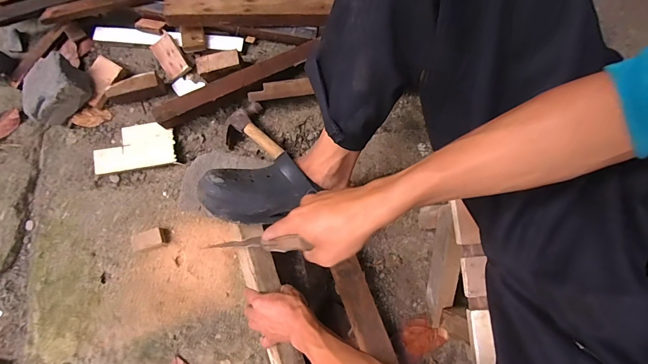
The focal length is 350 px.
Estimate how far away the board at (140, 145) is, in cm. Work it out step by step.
Opposite edges: (92, 154), (174, 141)
Real span ≈ 18.7 cm
Apparent span = √((174 - 92)² + (154 - 141)²) = 83 px
Distance from the camera = focal length · real span / apparent span = 350 · 18.7 / 83 = 78.9 cm
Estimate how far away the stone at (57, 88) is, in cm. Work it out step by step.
Opposite edges: (70, 63), (30, 118)
Real span ≈ 14.9 cm
Apparent span = √((70 - 30)² + (118 - 63)²) = 68 px
Distance from the camera = focal length · real span / apparent span = 350 · 14.9 / 68 = 76.7 cm
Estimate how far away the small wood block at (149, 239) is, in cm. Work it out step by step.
Opposite edges: (131, 245), (169, 234)
Real span ≈ 8.4 cm
Apparent span = √((169 - 131)² + (245 - 234)²) = 40 px
Distance from the camera = focal length · real span / apparent span = 350 · 8.4 / 40 = 73.5 cm
